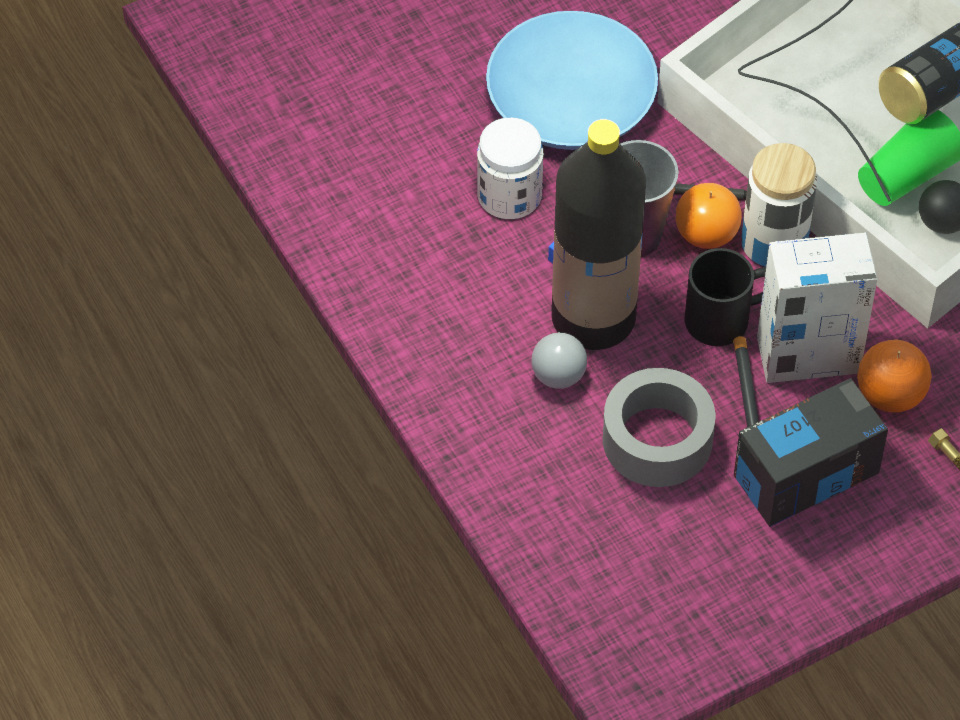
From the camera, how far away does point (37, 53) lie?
15.134ft

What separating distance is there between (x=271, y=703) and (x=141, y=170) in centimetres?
87.1

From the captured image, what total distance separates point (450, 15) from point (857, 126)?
467 mm

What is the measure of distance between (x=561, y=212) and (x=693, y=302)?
0.671ft

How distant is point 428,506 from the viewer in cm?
419.3

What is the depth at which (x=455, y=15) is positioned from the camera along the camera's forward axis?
11.510 ft

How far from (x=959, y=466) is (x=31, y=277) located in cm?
165.9

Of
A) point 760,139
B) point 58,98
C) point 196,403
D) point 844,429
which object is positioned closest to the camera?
point 844,429

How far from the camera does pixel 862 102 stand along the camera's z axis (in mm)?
3438

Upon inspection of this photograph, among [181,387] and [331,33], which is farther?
[181,387]

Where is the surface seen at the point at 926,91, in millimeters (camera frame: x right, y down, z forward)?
(464, -279, 3292)

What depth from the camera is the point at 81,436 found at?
13.950 feet

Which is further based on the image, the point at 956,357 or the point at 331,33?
the point at 331,33

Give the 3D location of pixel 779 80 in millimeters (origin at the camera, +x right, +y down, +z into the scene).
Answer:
(326, -305, 3455)

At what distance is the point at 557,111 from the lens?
11.252 ft

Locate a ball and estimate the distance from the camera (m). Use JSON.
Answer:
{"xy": [941, 207], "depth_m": 3.300}

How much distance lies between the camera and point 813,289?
10.197 ft

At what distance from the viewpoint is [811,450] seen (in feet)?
10.164
